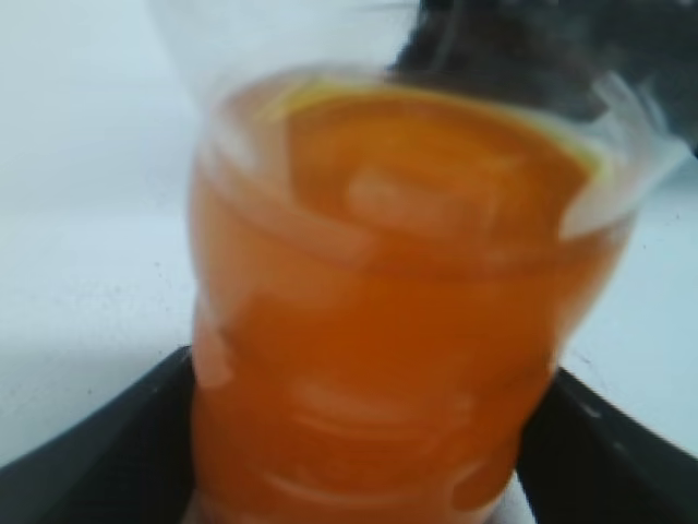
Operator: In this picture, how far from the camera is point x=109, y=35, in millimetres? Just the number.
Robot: 275
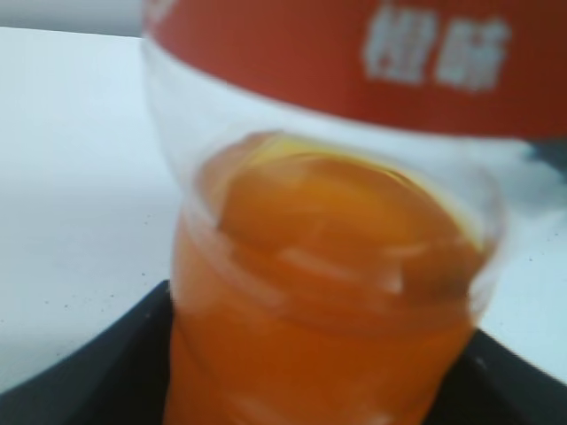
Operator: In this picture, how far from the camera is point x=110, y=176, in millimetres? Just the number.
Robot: 226
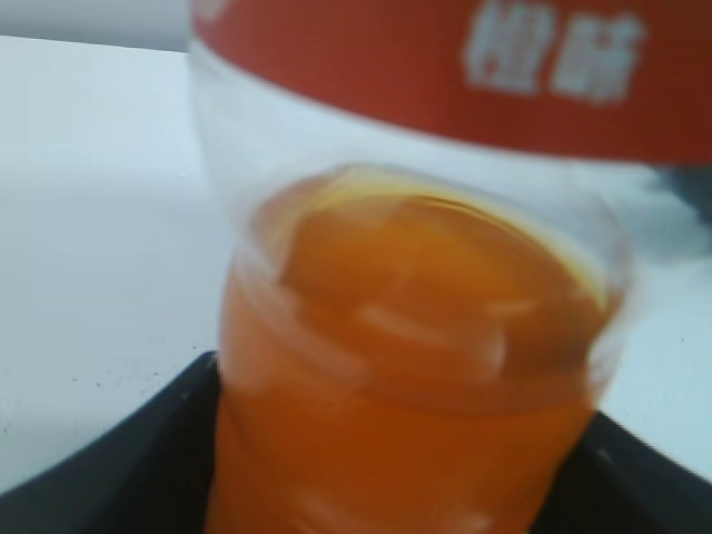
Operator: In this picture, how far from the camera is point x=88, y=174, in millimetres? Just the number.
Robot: 250
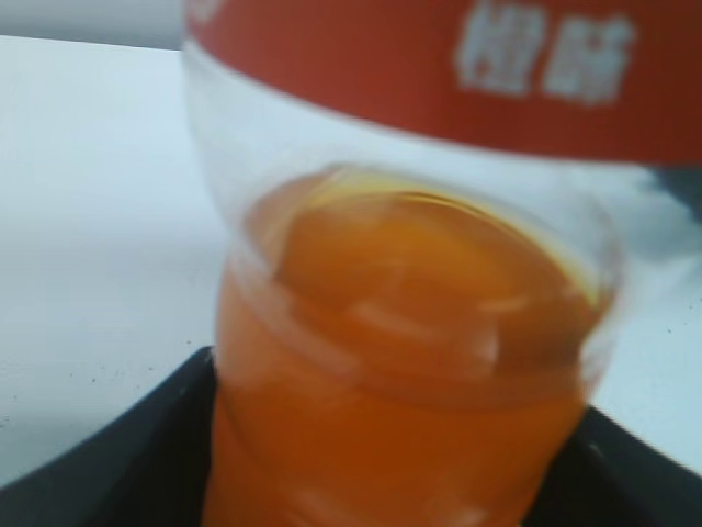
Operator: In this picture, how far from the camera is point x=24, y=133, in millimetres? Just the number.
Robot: 269
